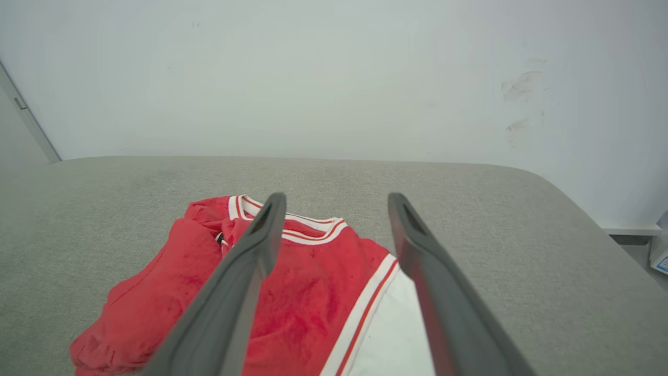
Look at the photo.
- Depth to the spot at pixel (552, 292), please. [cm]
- Approx. 24.6 centimeters
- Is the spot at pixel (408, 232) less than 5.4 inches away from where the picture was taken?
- Yes
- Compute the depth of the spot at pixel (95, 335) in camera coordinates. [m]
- Approx. 0.183 meters
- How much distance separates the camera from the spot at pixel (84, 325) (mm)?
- Approx. 229 millimeters
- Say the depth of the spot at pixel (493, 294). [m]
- Approx. 0.245 meters
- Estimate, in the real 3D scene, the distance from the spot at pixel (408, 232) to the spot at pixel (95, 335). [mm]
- Approx. 249 millimeters
